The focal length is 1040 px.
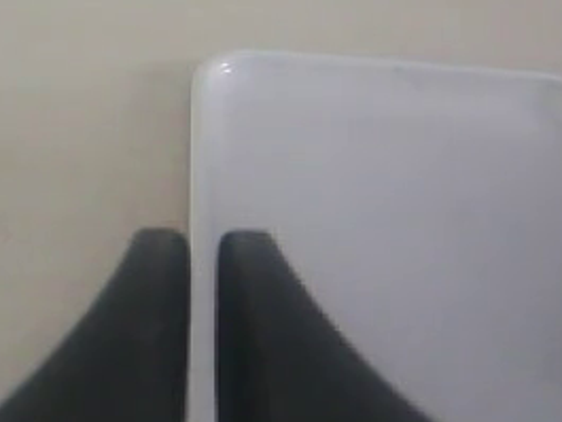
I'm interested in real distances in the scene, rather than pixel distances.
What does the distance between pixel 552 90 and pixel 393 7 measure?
3.72 inches

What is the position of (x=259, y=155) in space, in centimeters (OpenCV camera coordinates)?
(-0.9, -2.3, 43.0)

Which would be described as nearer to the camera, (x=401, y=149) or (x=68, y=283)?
(x=68, y=283)

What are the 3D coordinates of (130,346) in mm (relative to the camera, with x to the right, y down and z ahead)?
(-12, 11, 88)

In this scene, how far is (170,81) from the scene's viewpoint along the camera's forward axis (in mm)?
459

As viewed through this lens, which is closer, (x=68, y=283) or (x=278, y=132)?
(x=68, y=283)

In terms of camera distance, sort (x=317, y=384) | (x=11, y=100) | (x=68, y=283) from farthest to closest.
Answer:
(x=11, y=100) → (x=68, y=283) → (x=317, y=384)

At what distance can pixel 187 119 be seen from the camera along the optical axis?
44.0 cm

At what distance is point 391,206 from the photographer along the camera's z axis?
0.419 metres

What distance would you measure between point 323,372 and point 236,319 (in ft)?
0.041

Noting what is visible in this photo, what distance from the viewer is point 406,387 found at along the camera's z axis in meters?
0.352

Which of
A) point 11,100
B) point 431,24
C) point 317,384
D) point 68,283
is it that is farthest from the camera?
point 431,24

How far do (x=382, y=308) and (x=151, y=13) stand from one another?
0.203 meters

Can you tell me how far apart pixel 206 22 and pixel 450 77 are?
0.391ft

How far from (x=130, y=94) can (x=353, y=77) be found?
10.4 cm

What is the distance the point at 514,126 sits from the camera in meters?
0.473

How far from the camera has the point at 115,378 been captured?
8.3 cm

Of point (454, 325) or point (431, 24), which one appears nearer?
point (454, 325)

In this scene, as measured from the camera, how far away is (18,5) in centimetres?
48.6

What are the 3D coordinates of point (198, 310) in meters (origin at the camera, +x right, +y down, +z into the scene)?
(-0.008, 0.010, 0.104)

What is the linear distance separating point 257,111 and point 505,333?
14.3 centimetres

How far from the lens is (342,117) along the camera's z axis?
0.460m

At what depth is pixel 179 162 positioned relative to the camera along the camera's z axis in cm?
41.7
